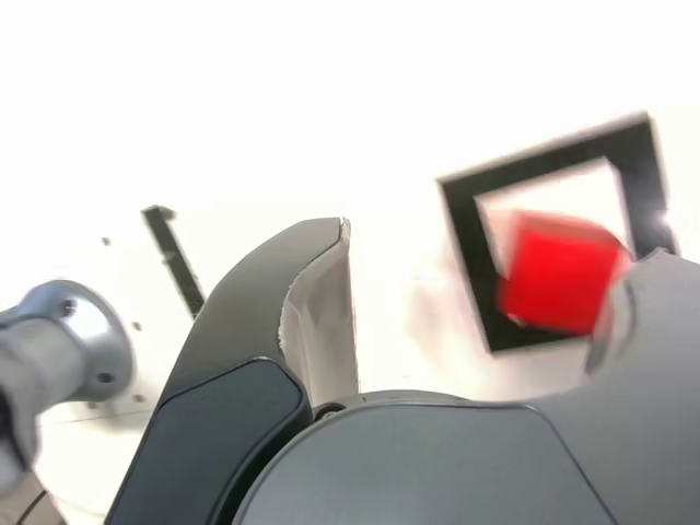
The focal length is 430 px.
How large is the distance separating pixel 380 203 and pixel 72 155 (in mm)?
215

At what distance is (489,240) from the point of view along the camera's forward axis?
0.223 metres

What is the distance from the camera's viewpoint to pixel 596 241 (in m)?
0.178

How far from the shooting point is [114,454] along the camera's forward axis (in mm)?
385

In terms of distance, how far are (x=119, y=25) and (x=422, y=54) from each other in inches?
7.00

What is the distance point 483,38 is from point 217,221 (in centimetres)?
18.1

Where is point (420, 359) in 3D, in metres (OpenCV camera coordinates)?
(0.044, 0.058, 0.258)

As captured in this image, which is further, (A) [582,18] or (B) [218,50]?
(B) [218,50]

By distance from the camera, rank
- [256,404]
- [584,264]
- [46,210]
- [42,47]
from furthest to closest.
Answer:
[46,210] > [42,47] > [584,264] > [256,404]

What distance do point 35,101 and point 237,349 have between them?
1.001 ft

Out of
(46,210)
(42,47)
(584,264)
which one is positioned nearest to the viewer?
(584,264)

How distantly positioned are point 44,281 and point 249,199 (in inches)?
8.09

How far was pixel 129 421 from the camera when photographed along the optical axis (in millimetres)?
363

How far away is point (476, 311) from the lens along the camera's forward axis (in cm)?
23.8

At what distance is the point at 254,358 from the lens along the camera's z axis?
7.4 cm

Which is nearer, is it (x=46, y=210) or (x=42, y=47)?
(x=42, y=47)

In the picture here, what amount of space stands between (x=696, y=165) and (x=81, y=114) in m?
0.342

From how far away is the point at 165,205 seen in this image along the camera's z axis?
0.278m

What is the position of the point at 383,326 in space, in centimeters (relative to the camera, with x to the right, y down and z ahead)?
(2.2, 3.8, 25.9)

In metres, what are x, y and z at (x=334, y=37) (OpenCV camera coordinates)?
(-0.007, -0.114, 0.214)

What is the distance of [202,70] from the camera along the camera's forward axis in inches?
9.46

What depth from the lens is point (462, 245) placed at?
0.750ft

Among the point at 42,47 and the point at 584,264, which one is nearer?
the point at 584,264
